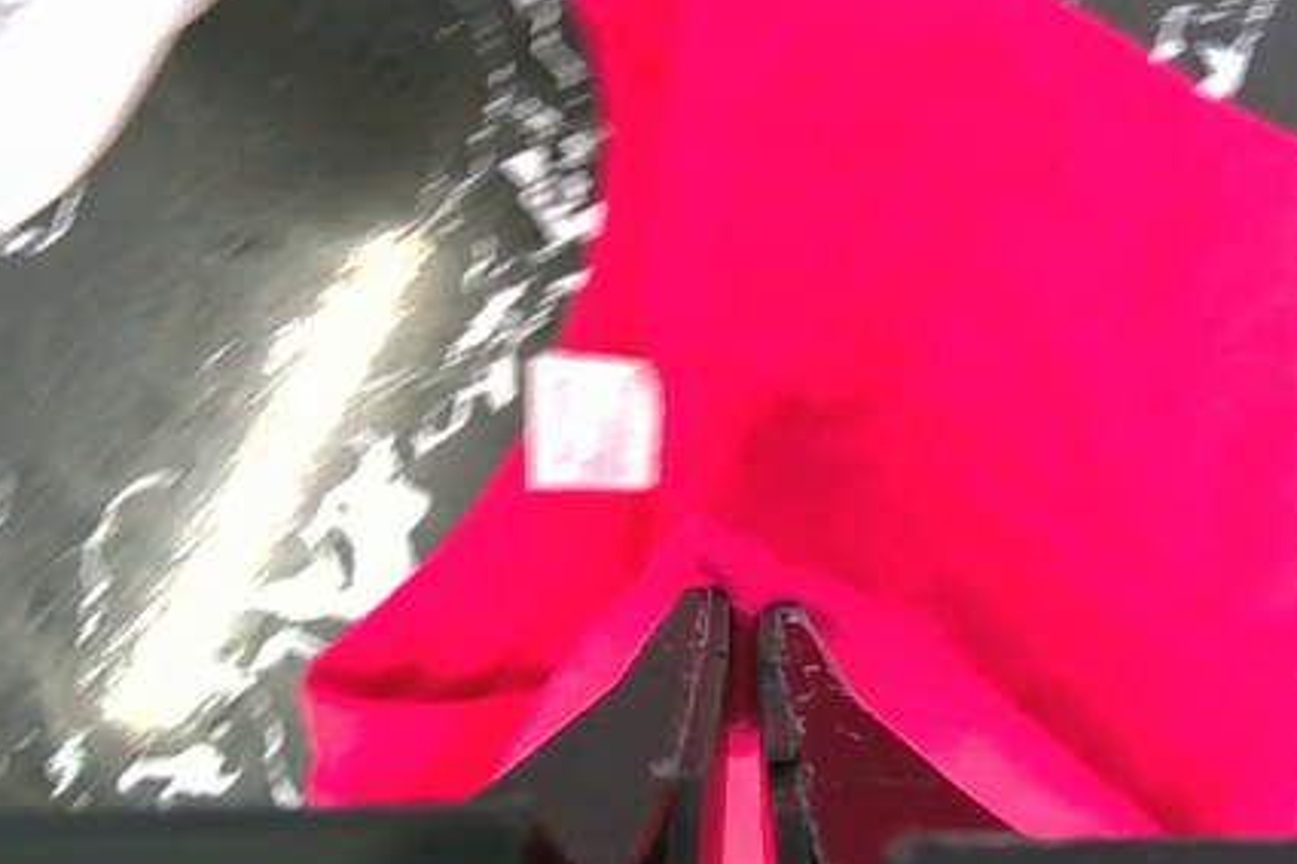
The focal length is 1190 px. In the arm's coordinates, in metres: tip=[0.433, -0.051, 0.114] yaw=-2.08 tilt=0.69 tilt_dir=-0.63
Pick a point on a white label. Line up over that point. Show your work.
White label: at (590, 404)
Spot straight below the gripper: (706, 488)
Offset right in the image ≈ -0.022 m
Offset up in the image ≈ 0.017 m
Image right, in the arm's axes = (cos(yaw), sin(yaw)) = (cos(-2.08), sin(-2.08)) = (-0.487, -0.873)
Image up, in the arm's axes = (-sin(yaw), cos(yaw)) = (0.873, -0.487)
Move = offset right × image right + offset up × image up = -0.022 × (-0.487, -0.873) + 0.017 × (0.873, -0.487) = (0.026, 0.011) m
New position = tip + move = (0.433, -0.051) + (0.026, 0.011) = (0.459, -0.040) m
Length of the move = √(0.026² + 0.011²) = 0.028 m
Lined up before moving (within 0.02 m)? 0.028 ≥ 0.02, so no
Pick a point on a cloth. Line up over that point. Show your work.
Cloth: at (1200, 493)
Spot straight below the gripper: (706, 488)
Offset right in the image ≈ 0.104 m
Offset up in the image ≈ -0.002 m
Image right, in the arm's axes = (cos(yaw), sin(yaw)) = (cos(-2.08), sin(-2.08)) = (-0.487, -0.873)
Image up, in the arm's axes = (-sin(yaw), cos(yaw)) = (0.873, -0.487)
Move = offset right × image right + offset up × image up = 0.104 × (-0.487, -0.873) + (-0.002) × (0.873, -0.487) = (-0.052, -0.090) m
New position = tip + move = (0.433, -0.051) + (-0.052, -0.090) = (0.381, -0.141) m
Length of the move = √((-0.052)² + (-0.090)²) = 0.104 m
Lined up before moving (within 0.02 m)? 0.104 ≥ 0.02, so no
